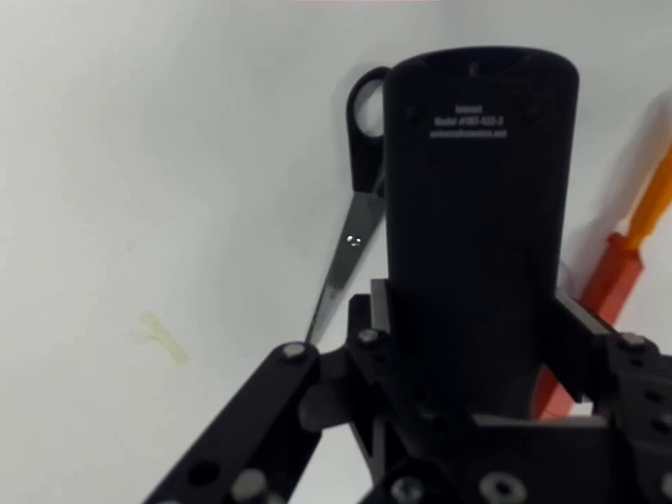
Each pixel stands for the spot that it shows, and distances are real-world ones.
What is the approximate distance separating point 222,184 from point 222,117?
31mm

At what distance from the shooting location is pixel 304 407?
0.110m

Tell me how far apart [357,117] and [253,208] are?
0.067 metres

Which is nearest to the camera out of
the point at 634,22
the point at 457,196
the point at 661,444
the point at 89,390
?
the point at 661,444

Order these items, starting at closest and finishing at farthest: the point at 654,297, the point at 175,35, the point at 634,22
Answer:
the point at 634,22 → the point at 175,35 → the point at 654,297

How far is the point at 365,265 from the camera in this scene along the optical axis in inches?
9.39

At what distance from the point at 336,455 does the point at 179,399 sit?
0.331ft

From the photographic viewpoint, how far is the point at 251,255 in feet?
0.802

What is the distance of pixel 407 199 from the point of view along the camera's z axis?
14.1cm

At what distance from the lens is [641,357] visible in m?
0.112

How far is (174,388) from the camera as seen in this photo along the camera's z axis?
0.952 feet

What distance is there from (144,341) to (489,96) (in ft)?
0.759

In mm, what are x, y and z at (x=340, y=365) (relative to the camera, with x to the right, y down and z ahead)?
(1, 29, 122)

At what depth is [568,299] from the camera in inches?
5.78

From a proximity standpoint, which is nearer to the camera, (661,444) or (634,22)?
(661,444)

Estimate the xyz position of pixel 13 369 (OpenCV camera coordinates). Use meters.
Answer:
(-0.191, 0.070, 0.299)

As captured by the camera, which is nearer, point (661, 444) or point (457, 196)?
point (661, 444)

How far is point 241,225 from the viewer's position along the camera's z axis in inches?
9.35

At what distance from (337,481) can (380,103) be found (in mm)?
235

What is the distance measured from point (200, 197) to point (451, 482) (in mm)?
192

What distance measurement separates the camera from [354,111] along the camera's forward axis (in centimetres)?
20.5

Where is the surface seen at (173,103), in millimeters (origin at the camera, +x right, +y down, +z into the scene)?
(-71, -65, 216)

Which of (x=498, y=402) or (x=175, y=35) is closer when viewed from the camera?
(x=498, y=402)
